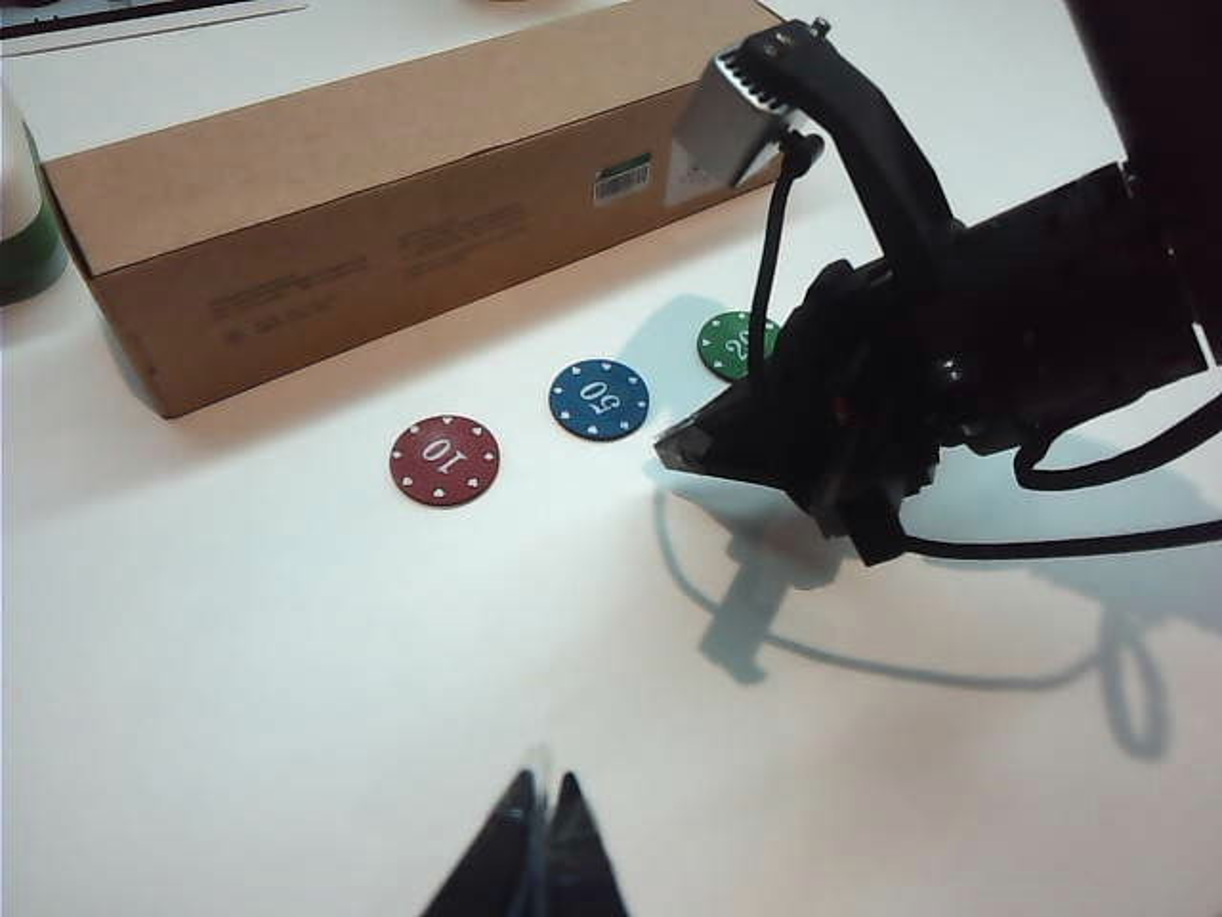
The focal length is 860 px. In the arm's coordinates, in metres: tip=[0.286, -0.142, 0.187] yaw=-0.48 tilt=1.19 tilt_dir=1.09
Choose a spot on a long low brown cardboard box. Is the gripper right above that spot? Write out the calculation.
Long low brown cardboard box: pixel (361, 211)
Where the gripper would land: below the picture
Gap right in the picture ≈ -0.082 m
Gap up in the picture ≈ 0.221 m
Picture right, in the arm's axes = (cos(yaw), sin(yaw)) = (cos(-0.48), sin(-0.48)) = (0.887, -0.462)
Picture up, in the arm's axes = (-sin(yaw), cos(yaw)) = (0.462, 0.887)
Move = gap right · picture right + gap up · picture up = -0.082 · (0.887, -0.462) + 0.221 · (0.462, 0.887) = (0.029, 0.234) m
New position = tip + move = (0.286, -0.142) + (0.029, 0.234) = (0.315, 0.092) m
Length of the move = √(0.029² + 0.234²) = 0.236 m
Lined up (within 0.02 m)? 0.236 ≥ 0.02, so no
